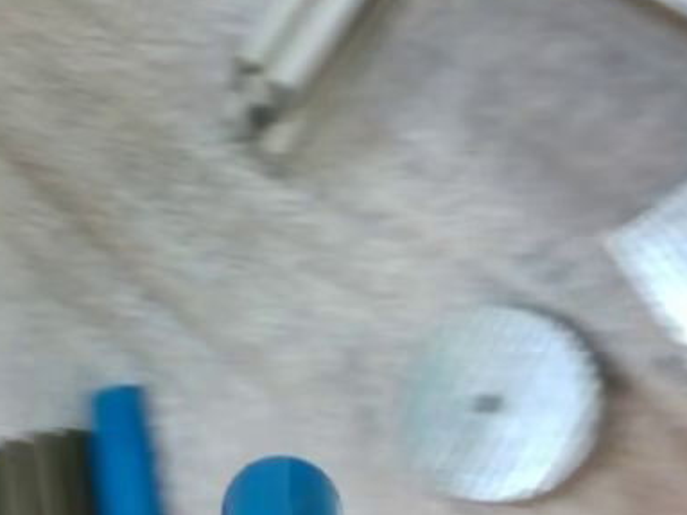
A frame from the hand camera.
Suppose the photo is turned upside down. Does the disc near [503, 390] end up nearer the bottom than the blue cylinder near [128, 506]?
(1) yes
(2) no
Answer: (1)
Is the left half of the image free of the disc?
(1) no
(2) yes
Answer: (2)
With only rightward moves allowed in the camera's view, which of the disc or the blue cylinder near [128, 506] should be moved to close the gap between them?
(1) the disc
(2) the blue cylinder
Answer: (2)
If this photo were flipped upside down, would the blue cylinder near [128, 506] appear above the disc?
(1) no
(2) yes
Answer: (2)
